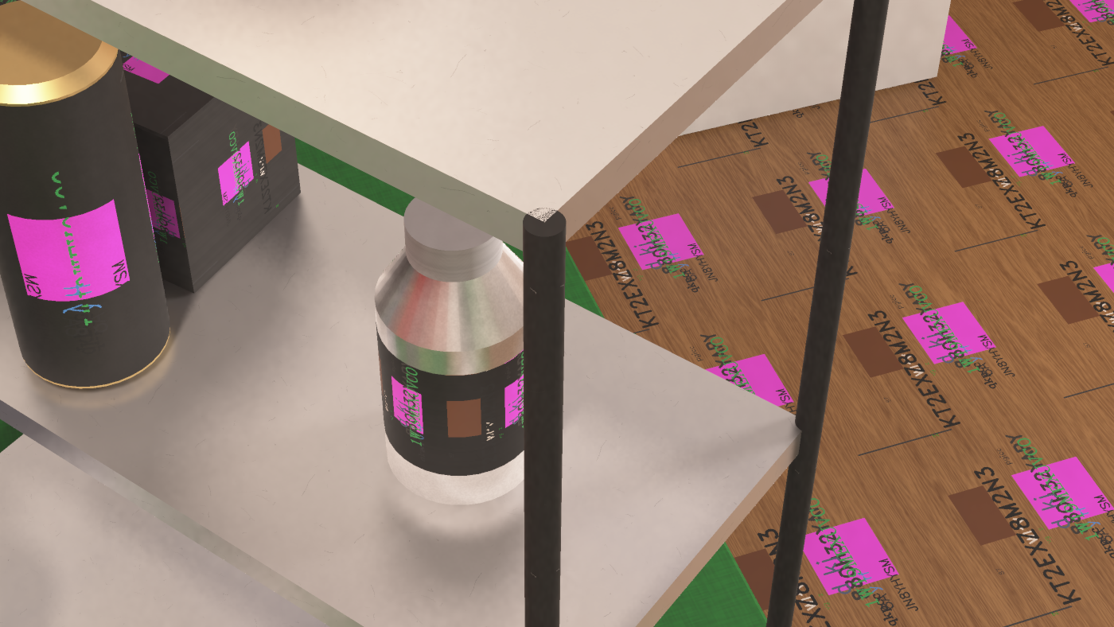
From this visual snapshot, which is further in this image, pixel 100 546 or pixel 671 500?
pixel 100 546

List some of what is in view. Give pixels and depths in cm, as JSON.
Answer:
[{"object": "bottle", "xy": [452, 360], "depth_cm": 60.0}]

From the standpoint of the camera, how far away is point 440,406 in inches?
24.21

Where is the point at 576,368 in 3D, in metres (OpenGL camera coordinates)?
(0.007, -0.019, -0.694)

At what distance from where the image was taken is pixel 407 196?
3.582ft

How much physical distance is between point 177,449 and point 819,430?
22.1 cm

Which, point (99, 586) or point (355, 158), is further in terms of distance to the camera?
point (99, 586)

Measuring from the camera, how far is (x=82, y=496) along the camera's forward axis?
3.014 ft

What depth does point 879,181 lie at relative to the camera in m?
2.122

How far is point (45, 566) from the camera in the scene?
889 millimetres

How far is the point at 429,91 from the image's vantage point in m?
0.472

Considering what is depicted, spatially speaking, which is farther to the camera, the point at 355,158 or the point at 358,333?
the point at 358,333

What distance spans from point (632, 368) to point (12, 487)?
1.215 ft

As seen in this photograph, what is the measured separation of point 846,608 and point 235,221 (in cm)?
109.6

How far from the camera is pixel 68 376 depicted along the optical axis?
0.675 metres

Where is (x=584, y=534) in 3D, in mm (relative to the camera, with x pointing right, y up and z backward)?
(9, -73, -640)

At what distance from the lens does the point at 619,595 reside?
622 mm

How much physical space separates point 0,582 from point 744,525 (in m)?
0.992
